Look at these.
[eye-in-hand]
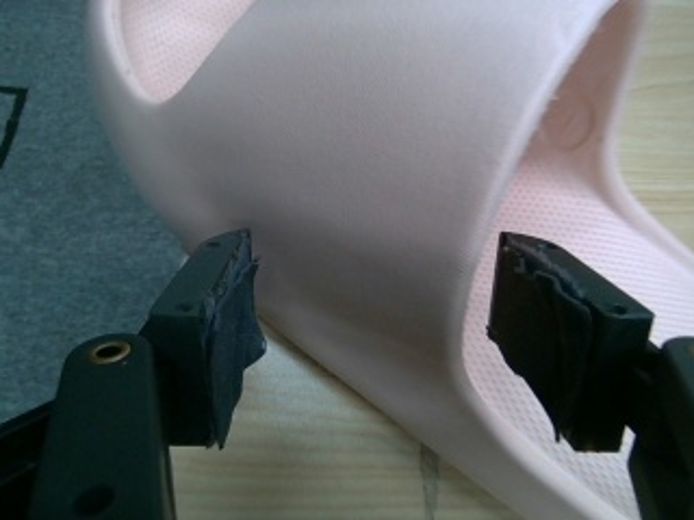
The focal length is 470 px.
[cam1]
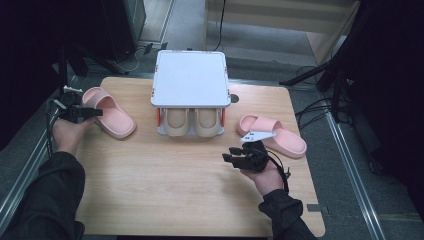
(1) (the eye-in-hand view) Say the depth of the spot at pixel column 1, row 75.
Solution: Depth: 33 inches.
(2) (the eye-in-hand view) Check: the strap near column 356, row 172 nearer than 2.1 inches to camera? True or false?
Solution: false
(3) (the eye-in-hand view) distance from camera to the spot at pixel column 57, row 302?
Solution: About 29 inches from the camera.
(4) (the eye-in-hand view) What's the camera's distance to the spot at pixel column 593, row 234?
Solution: Around 7 inches.
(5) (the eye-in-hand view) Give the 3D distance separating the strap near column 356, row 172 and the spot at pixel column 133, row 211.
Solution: ~31 inches
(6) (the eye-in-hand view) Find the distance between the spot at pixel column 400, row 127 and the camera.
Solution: Roughly 4 inches from the viewpoint.
